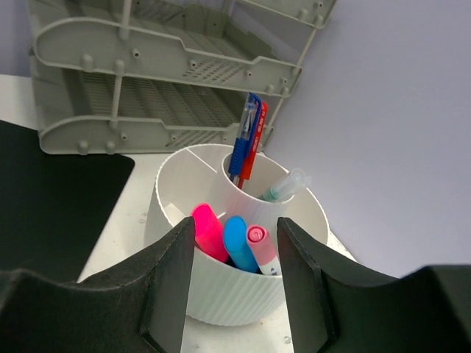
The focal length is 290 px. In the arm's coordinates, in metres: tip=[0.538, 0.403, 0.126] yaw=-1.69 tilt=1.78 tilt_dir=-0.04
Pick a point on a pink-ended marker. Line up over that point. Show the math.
Pink-ended marker: at (208, 227)
Spot straight below the gripper: (211, 268)
Gap right in the image ≈ -0.007 m
Gap up in the image ≈ 0.016 m
Image right, in the arm's axes = (cos(yaw), sin(yaw)) = (cos(-1.69), sin(-1.69)) = (-0.119, -0.993)
Image up, in the arm's axes = (-sin(yaw), cos(yaw)) = (0.993, -0.119)
Move = gap right * image right + gap up * image up = -0.007 * (-0.119, -0.993) + 0.016 * (0.993, -0.119) = (0.017, 0.005) m
Target = tip + move = (0.538, 0.403) + (0.017, 0.005) = (0.555, 0.408) m
Distance to move = sqrt(0.017^2 + 0.005^2) = 0.018 m
Lined up already (within 0.02 m)? 0.018 < 0.02, so yes
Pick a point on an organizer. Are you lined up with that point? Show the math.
Organizer: at (228, 296)
Spot straight below the gripper: (211, 268)
Gap right in the image ≈ 0.021 m
Gap up in the image ≈ 0.002 m
Image right, in the arm's axes = (cos(yaw), sin(yaw)) = (cos(-1.69), sin(-1.69)) = (-0.119, -0.993)
Image up, in the arm's axes = (-sin(yaw), cos(yaw)) = (0.993, -0.119)
Move = gap right * image right + gap up * image up = 0.021 * (-0.119, -0.993) + 0.002 * (0.993, -0.119) = (-0.001, -0.021) m
Target = tip + move = (0.538, 0.403) + (-0.001, -0.021) = (0.537, 0.382) m
Distance to move = sqrt((-0.001)^2 + (-0.021)^2) = 0.021 m
Lined up (within 0.02 m)? 0.021 >= 0.02, so no
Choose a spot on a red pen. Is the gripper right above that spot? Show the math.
Red pen: at (249, 161)
Spot straight below the gripper: (211, 268)
Gap right in the image ≈ 0.018 m
Gap up in the image ≈ 0.089 m
Image right, in the arm's axes = (cos(yaw), sin(yaw)) = (cos(-1.69), sin(-1.69)) = (-0.119, -0.993)
Image up, in the arm's axes = (-sin(yaw), cos(yaw)) = (0.993, -0.119)
Move = gap right * image right + gap up * image up = 0.018 * (-0.119, -0.993) + 0.089 * (0.993, -0.119) = (0.086, -0.028) m
Target = tip + move = (0.538, 0.403) + (0.086, -0.028) = (0.624, 0.375) m
Distance to move = sqrt(0.086^2 + (-0.028)^2) = 0.090 m
Lined up (within 0.02 m)? 0.090 >= 0.02, so no
